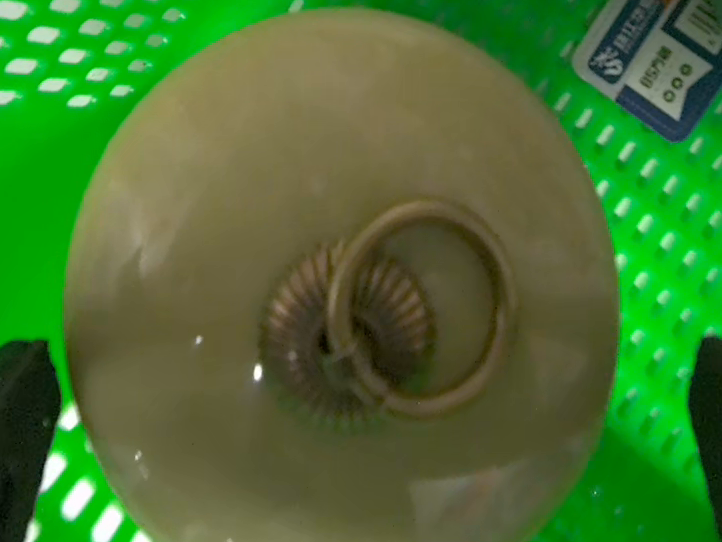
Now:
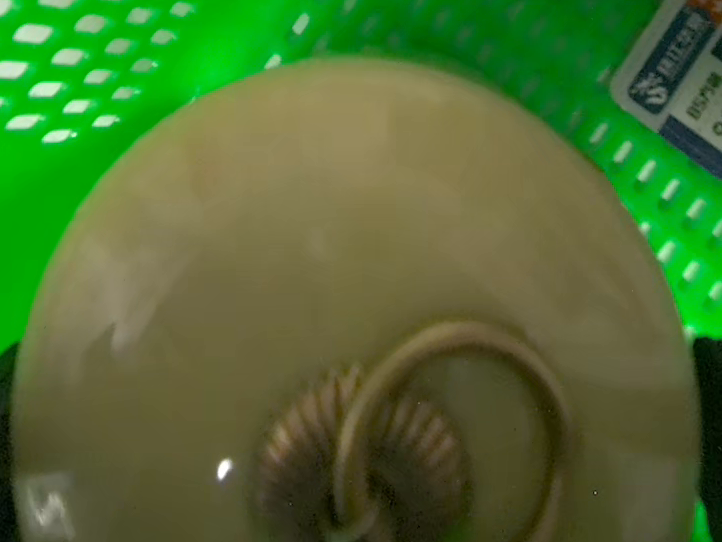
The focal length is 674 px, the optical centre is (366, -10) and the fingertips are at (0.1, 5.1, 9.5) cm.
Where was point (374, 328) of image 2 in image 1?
[357, 208]
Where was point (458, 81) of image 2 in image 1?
[428, 28]
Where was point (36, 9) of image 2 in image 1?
out of view
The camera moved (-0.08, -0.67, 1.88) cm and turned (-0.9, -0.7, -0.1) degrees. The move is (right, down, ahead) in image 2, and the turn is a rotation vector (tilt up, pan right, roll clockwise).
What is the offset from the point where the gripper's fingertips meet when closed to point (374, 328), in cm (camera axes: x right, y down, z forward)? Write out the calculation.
In image 1: (357, 208)
Lens distortion: small
Corrected for the turn = (357, 208) rotated by (0.9, 0.7, 0.1) degrees = (365, 196)
Shift in y = 196 - 328 = -132 px
Pixels from centre = 196 - (-10) = 206 px
Depth = (focal length · move down - pixels from centre · move ahead) / shift = (674 · (-0.67) - 206 · 1.88) / (-132) = (-451.58 - 387.28) / (-132) = -838.86 / (-132) = 6.4 cm
Right of the camera ≈ 0.1 cm
Down from the camera ≈ 3.0 cm
Offset = (right, down, depth) - fingertips = (0.1, 3.0, 6.4) - (0.1, 5.1, 9.5) = (0.0, -2.1, -3.1) cm
Is that point where the fingertips would close? no
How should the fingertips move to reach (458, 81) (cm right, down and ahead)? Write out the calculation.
In image 1: (428, 28)
Lens distortion: small
Corrected for the turn = (428, 28) rotated by (0.9, 0.7, 0.1) degrees = (436, 18)
Shift in y = 18 - 81 = -63 px
Pixels from centre = 18 - (-10) = 28 px
Depth = (focal length · move down - pixels from centre · move ahead) / shift = (674 · (-0.67) - 28 · 1.88) / (-63) = (-451.58 - 52.64) / (-63) = -504.22 / (-63) = 8.0 cm
Right of the camera = (x - centre x) · depth / focal length = (458 - 366) · 8.0 / 674 = 1.1 cm
Down from the camera = (y - centre y) · depth / focal length = (81 - (-10)) · 8.0 / 674 = 1.1 cm
Offset = (right, down, depth) - fingertips = (1.1, 1.1, 8.0) - (0.1, 5.1, 9.5) = (1.0, -4.0, -1.5) cm
Is that point where the fingertips would close? no
